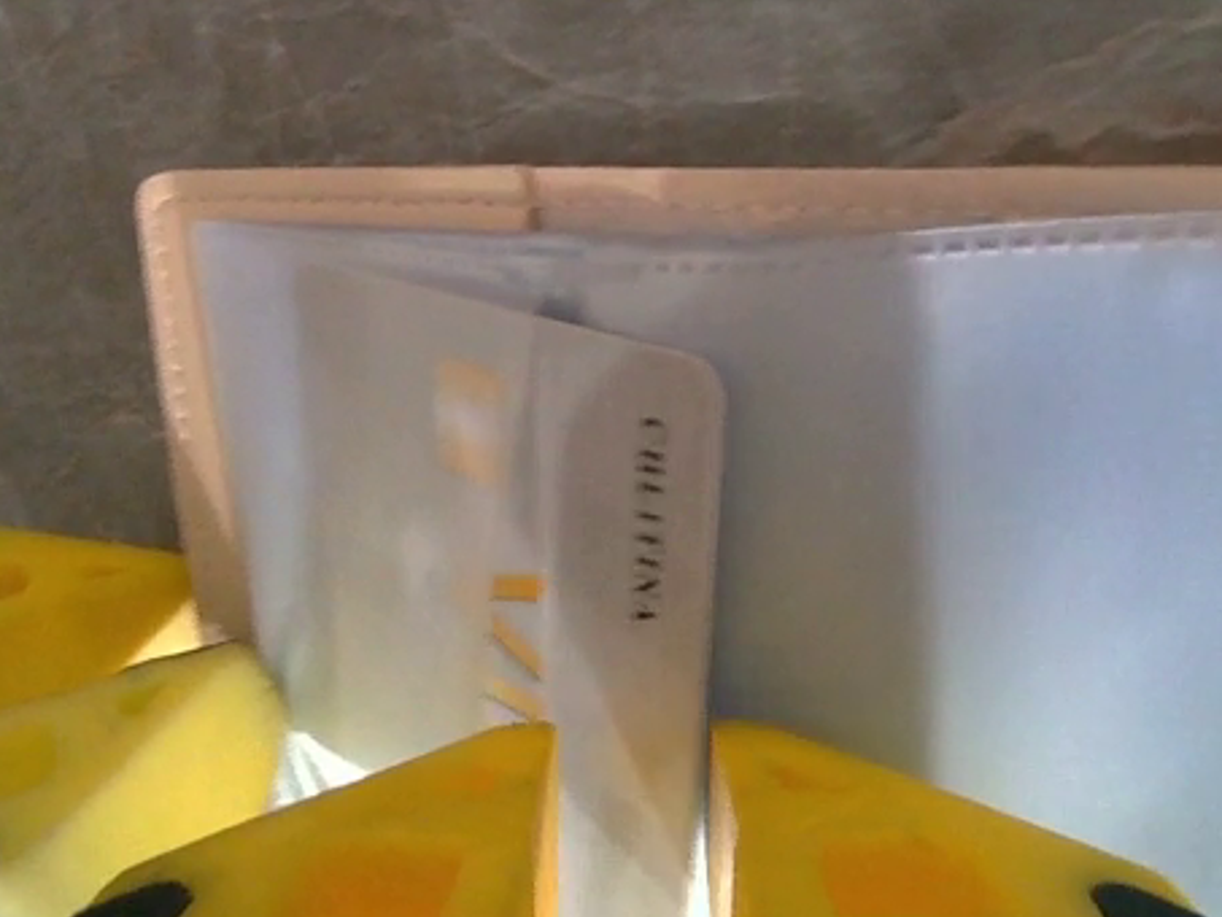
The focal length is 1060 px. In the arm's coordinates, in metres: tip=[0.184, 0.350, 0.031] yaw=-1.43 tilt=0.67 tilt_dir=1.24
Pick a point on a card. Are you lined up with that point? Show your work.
Card: at (573, 521)
Going straight down, the gripper lands at: (660, 756)
Offset right in the picture: about -0.010 m
Offset up in the picture: about 0.021 m
Picture right, in the arm's axes = (cos(yaw), sin(yaw)) = (cos(-1.43), sin(-1.43)) = (0.140, -0.990)
Picture up, in the arm's axes = (-sin(yaw), cos(yaw)) = (0.990, 0.140)
Move = offset right * picture right + offset up * picture up = -0.010 * (0.140, -0.990) + 0.021 * (0.990, 0.140) = (0.019, 0.013) m
Goal = tip + move = (0.184, 0.350) + (0.019, 0.013) = (0.203, 0.363) m
Length of the move = sqrt(0.019^2 + 0.013^2) = 0.023 m
Lined up (within 0.02 m)? 0.023 >= 0.02, so no
